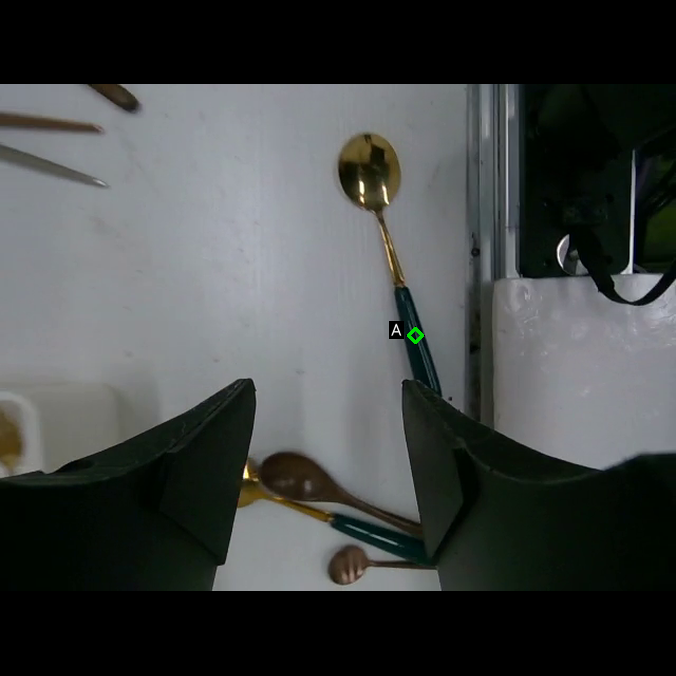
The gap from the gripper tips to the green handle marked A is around 14 cm.
